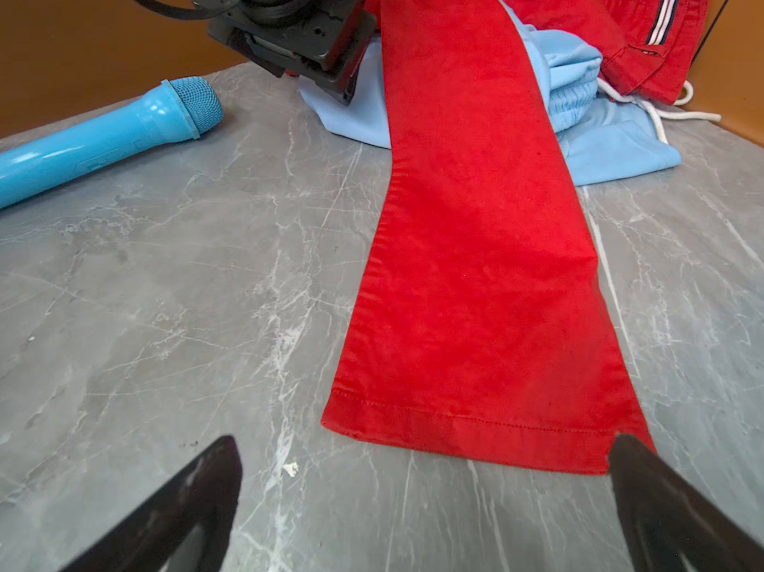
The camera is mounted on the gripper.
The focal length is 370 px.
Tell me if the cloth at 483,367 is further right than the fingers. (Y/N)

Y

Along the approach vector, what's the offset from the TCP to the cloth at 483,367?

4.2 in or so.

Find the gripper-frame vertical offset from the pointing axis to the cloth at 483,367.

You'd move 3.1 in down.

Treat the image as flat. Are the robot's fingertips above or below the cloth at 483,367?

In the image, the robot's fingertips are below the cloth at 483,367.

